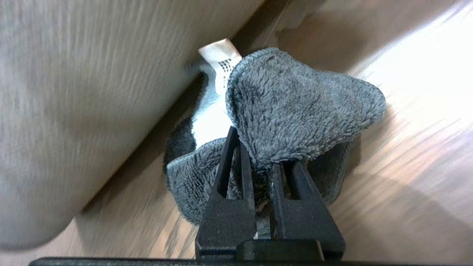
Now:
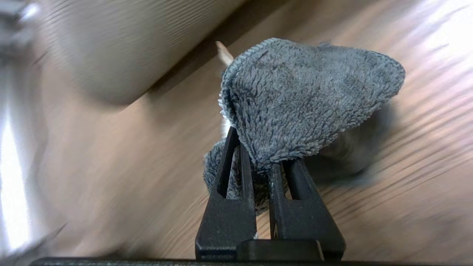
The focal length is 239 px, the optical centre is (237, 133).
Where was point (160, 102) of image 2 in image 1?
[90, 225]
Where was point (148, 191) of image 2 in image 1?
out of view
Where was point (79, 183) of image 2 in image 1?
out of view
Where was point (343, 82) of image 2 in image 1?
moved
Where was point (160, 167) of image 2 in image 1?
out of view
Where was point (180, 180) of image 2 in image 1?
out of view
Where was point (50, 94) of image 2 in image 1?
out of view
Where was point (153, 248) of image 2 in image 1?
out of view
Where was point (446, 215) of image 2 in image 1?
out of view
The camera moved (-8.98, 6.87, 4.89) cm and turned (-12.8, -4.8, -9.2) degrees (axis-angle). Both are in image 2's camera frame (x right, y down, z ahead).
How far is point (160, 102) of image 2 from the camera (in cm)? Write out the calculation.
Same point in image 1: (90, 225)
Lens distortion: small
Corrected for the turn = (90, 225) rotated by (12.8, 4.8, 9.2) degrees = (115, 145)
Parallax in x = 115 - 160 = -45 px
Pixels from centre = 115 - 237 = -122 px
Depth = (focal length * move right - pixels from centre * move ahead) / parallax = (239 * (-8.98) - (-122) * 4.89) / (-45) = (-2146.22 - (-596.58)) / (-45) = -1549.64 / (-45) = 34.4 cm
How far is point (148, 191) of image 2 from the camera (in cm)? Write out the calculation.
Same point in image 1: out of view, so can't triangulate
Estimated depth: about 37.0 cm
